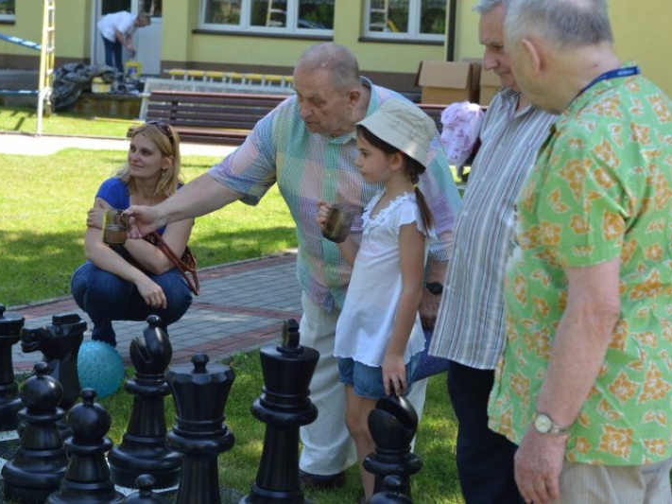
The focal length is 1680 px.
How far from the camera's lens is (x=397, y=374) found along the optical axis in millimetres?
5271

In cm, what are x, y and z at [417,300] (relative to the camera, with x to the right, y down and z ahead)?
(26, 15, 527)

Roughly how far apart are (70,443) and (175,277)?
11.3 ft

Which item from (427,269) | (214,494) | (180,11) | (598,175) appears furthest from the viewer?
(180,11)

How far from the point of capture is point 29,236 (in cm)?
1402

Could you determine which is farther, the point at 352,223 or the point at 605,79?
the point at 352,223

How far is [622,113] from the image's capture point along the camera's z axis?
3327 mm

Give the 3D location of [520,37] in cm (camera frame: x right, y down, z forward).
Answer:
(37, -44, 342)

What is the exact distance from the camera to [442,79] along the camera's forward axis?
2381 cm

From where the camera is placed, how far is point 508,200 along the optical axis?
15.1ft

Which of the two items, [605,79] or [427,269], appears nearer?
[605,79]

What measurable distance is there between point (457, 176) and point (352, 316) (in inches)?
552

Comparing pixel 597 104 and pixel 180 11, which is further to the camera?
pixel 180 11

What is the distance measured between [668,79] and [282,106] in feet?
33.8

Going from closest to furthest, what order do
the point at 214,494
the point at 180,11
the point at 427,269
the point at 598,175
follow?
the point at 598,175 → the point at 214,494 → the point at 427,269 → the point at 180,11

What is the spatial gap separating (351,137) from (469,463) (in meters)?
1.36

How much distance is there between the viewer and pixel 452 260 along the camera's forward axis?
4.83 m

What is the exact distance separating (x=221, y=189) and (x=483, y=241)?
6.04 feet

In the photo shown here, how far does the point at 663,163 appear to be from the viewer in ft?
10.9

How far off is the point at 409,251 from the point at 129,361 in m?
3.72

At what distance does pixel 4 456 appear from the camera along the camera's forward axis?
239 inches

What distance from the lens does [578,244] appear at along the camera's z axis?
3.31m

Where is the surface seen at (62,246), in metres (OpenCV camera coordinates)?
(-2.20, -0.05, 13.53)
